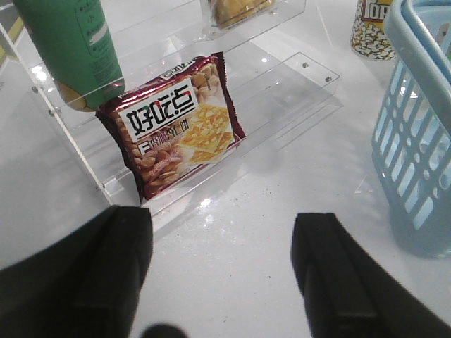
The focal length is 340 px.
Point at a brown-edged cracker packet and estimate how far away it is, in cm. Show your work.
Location: (173, 126)
Edge pixels: (122, 153), (229, 96)
Span in pixels = sqrt((229 - 122)^2 + (153 - 96)^2) = 121 px
Physical span: about 13.4 cm
Distance = focal length * physical span / span in pixels = 340 * 13.4 / 121 = 37.7 cm
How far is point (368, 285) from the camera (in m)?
0.078
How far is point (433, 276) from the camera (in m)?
0.343
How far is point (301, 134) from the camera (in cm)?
46.4
